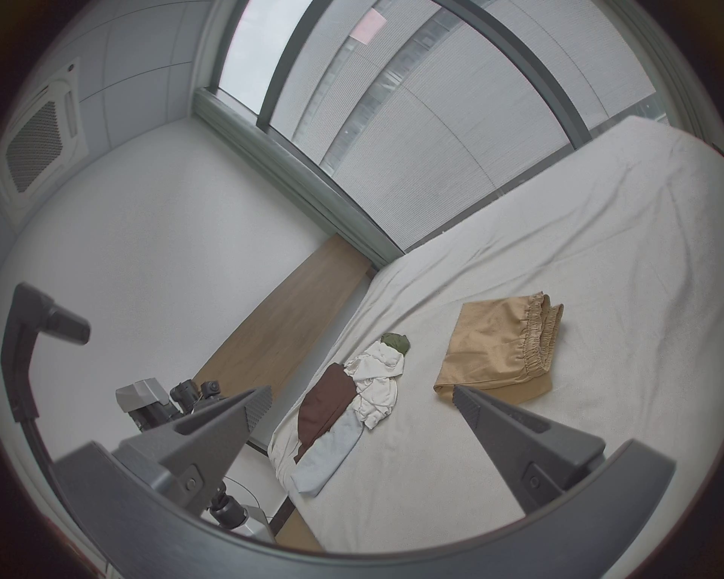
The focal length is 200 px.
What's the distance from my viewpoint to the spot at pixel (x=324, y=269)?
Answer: 1343 mm
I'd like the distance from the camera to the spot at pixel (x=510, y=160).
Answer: 761 mm
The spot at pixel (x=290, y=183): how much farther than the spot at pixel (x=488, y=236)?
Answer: 636 mm
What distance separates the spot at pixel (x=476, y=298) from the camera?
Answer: 512 mm
